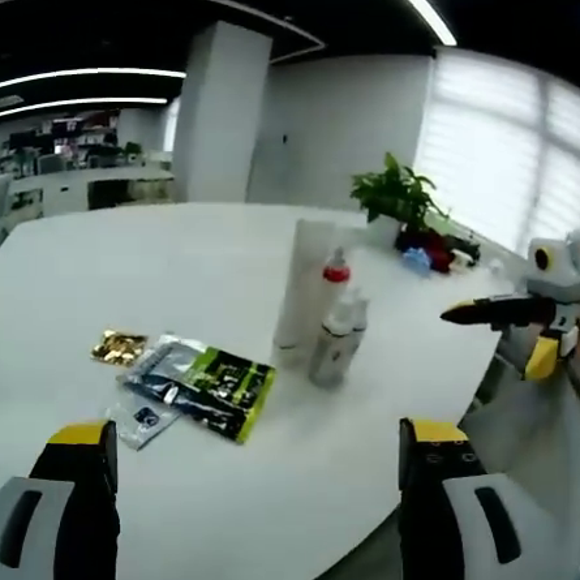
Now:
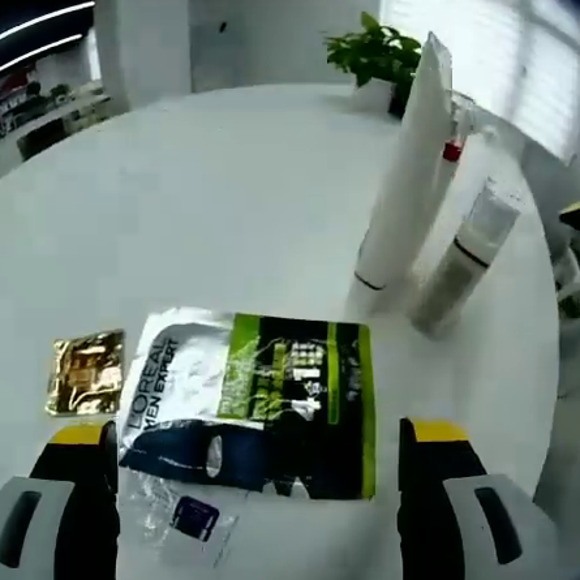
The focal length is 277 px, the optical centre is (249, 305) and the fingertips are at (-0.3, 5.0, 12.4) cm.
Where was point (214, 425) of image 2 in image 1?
[176, 382]
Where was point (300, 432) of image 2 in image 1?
[215, 399]
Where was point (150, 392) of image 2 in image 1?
[151, 362]
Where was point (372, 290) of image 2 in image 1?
[280, 348]
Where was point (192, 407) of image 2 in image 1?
[168, 373]
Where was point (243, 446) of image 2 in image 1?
[185, 394]
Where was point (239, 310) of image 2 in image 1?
[211, 345]
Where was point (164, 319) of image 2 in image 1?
[171, 338]
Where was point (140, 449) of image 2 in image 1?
[135, 381]
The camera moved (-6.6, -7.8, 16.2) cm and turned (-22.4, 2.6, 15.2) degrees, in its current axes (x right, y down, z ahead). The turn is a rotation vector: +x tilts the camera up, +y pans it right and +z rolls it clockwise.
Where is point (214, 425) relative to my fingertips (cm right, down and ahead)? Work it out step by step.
In image 1: (176, 382)
Lens distortion: small
Without the rotation = (176, 382) rotated by (22.4, -2.6, -15.2) degrees = (174, 291)
Disparity in y = 291 − 425 = -134 px
Pixels from centre = 291 − 305 = -14 px
Depth = (focal length × move down − pixels from centre × move ahead) / disparity = (277 × (-7.8) − (-14) × 16.2) / (-134) = (-2160.6 − (-226.8)) / (-134) = -1933.8 / (-134) = 14.4 cm
Right of the camera ≈ -2.0 cm
Down from the camera ≈ 6.7 cm
From the fingertips = (right, down, depth) − fingertips = (-2.0, 6.7, 14.4) − (-0.3, 5.0, 12.4) = (-1.7, 1.7, 2.0) cm
Would the fingertips close on that exact spot? no
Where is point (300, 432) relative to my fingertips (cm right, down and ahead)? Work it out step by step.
In image 1: (215, 399)
Lens distortion: noticeable, but triangulation still works here
Without the rotation = (215, 399) rotated by (22.4, -2.6, -15.2) degrees = (215, 296)
Disparity in y = 296 − 432 = -136 px
Pixels from centre = 296 − 305 = -9 px
Depth = (focal length × move down − pixels from centre × move ahead) / disparity = (277 × (-7.8) − (-9) × 16.2) / (-136) = (-2160.6 − (-145.8)) / (-136) = -2014.8 / (-136) = 14.8 cm
Right of the camera ≈ 3.0 cm
Down from the camera ≈ 7.4 cm
From the fingertips = (right, down, depth) − fingertips = (3.0, 7.4, 14.8) − (-0.3, 5.0, 12.4) = (3.3, 2.4, 2.4) cm
Would the fingertips close on that exact spot? no
